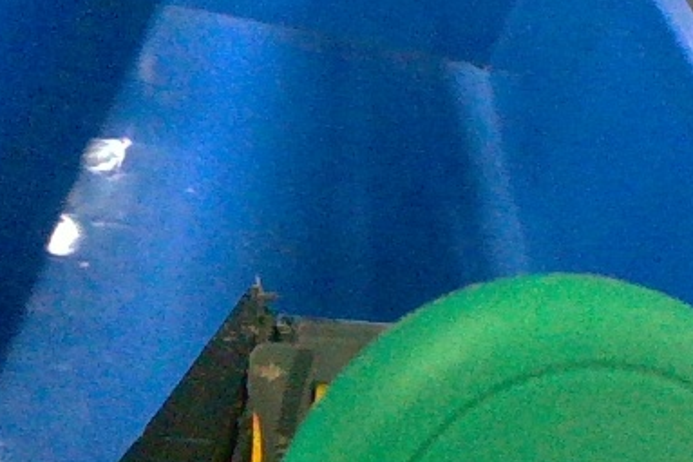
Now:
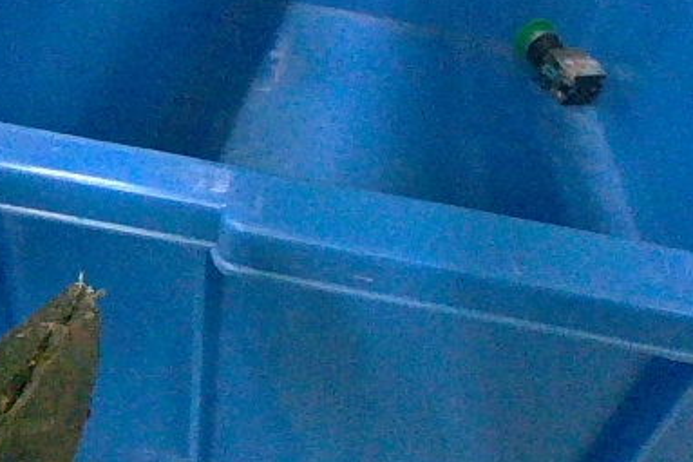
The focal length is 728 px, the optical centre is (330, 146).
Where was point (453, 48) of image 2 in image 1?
[345, 60]
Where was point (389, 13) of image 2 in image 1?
[276, 17]
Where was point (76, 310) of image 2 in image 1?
on the gripper
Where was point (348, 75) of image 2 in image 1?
[219, 105]
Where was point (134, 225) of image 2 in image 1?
out of view
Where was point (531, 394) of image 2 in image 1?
out of view
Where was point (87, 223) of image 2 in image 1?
out of view
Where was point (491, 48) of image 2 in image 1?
[388, 58]
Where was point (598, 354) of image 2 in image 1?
out of view
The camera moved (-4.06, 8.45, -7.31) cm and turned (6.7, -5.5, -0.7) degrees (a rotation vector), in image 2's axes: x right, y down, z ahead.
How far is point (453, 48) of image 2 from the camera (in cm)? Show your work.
Match in image 1: (345, 60)
Lens distortion: small
Corrected for the turn = (345, 60) rotated by (-6.7, 5.5, 0.7) degrees = (416, 146)
Parallax in y = 146 - 48 = 98 px
Pixels from centre = 146 - 146 = 0 px
Depth = (focal length * move down - pixels from centre * move ahead) / parallax = (728 * 8.45 - 0 * (-7.31)) / 98 = (6151.6 - 0) / 98 = 6151.6 / 98 = 62.8 cm
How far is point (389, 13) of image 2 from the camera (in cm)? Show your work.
Match in image 1: (276, 17)
Lens distortion: small
Corrected for the turn = (276, 17) rotated by (-6.7, 5.5, 0.7) degrees = (347, 103)
Parallax in y = 103 - 13 = 90 px
Pixels from centre = 103 - 146 = -43 px
Depth = (focal length * move down - pixels from centre * move ahead) / parallax = (728 * 8.45 - (-43) * (-7.31)) / 90 = (6151.6 - 314.33) / 90 = 5837.27 / 90 = 64.9 cm
